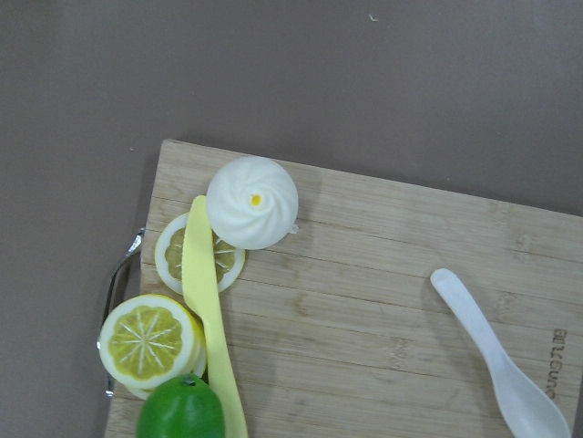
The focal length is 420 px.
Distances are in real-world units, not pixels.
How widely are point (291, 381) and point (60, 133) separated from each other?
0.236 m

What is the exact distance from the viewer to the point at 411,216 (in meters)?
0.304

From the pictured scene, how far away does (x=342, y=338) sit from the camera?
29.6cm

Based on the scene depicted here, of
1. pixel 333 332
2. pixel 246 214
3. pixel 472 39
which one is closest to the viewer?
pixel 246 214

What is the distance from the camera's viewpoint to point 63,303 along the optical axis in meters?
0.293

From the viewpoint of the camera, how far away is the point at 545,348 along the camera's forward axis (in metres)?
0.312

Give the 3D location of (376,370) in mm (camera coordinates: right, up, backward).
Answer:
(60, -104, -299)

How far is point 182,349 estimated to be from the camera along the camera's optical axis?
0.269m

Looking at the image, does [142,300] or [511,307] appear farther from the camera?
[511,307]

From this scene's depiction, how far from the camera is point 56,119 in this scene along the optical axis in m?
0.297

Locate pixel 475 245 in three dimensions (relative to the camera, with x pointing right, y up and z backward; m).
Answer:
(0.133, -0.018, -0.308)

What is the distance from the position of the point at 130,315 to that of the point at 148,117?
0.452 feet

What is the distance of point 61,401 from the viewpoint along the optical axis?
0.956 ft

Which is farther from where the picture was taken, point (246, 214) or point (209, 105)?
point (209, 105)

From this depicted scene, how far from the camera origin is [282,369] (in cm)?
29.2

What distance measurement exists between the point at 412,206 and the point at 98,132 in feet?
0.749

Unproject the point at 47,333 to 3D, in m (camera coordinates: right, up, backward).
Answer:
(-0.169, -0.077, -0.292)

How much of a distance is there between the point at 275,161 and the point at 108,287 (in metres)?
0.146

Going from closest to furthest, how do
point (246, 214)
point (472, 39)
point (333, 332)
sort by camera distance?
point (246, 214) → point (333, 332) → point (472, 39)

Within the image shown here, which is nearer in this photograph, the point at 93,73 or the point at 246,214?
the point at 246,214

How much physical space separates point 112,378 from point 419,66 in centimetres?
31.3

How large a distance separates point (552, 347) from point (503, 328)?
0.041 metres

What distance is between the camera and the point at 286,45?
31.2 centimetres
